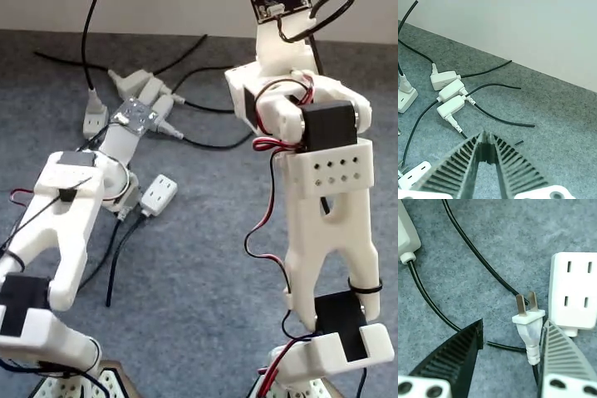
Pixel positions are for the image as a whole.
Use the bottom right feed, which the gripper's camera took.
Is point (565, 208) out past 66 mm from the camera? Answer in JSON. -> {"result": true}
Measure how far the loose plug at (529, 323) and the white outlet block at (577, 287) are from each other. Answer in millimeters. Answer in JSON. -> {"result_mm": 39}
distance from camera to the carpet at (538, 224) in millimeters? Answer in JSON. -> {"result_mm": 138}
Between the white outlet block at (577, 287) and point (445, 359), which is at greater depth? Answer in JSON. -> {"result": "white outlet block at (577, 287)"}
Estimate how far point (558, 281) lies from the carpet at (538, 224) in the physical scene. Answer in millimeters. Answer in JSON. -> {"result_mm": 45}
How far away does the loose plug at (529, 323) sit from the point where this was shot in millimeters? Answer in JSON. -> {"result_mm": 128}
